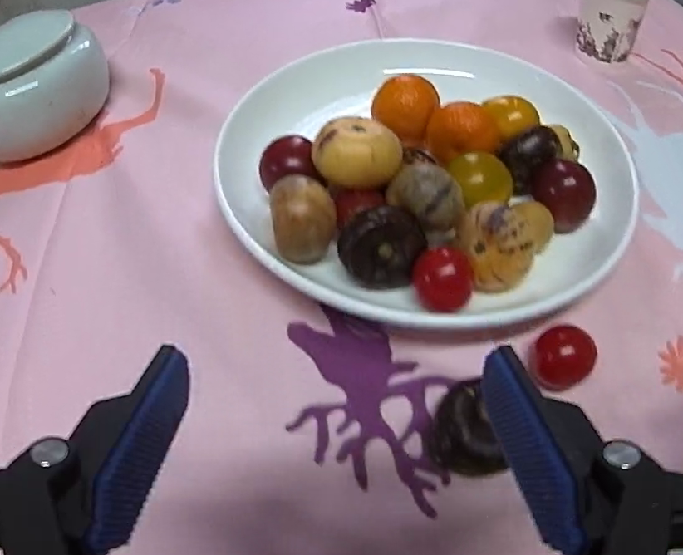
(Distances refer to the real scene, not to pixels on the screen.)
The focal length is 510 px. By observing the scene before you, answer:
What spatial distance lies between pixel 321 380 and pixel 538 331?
11.2 centimetres

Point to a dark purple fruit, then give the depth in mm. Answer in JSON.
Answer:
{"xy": [462, 429], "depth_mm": 199}

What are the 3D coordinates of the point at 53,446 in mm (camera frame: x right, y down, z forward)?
(-49, 30, 74)

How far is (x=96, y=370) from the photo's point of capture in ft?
0.772

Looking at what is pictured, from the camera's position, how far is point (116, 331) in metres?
0.248

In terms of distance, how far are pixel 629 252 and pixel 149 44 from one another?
1.438 feet

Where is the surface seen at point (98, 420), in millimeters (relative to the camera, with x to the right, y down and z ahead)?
(-44, 28, 84)

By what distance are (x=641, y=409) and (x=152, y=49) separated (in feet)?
1.542

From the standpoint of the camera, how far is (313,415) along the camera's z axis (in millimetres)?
225

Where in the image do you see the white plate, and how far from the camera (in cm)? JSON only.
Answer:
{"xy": [268, 105], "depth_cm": 33.0}

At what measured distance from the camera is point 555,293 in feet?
0.792

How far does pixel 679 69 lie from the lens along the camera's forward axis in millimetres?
397

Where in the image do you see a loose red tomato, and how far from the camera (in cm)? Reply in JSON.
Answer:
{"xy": [563, 357], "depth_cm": 21.7}

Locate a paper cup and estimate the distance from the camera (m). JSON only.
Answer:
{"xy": [612, 15], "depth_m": 0.348}

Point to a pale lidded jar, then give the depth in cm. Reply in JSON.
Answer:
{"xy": [30, 87], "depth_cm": 30.0}

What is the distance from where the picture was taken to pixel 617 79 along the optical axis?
37.7cm

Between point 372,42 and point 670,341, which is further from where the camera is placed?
point 372,42

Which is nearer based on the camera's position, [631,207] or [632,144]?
[631,207]

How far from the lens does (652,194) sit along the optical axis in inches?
11.88

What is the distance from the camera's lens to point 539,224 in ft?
0.834

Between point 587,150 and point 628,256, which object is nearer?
point 628,256

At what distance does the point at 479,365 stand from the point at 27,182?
33.1 centimetres
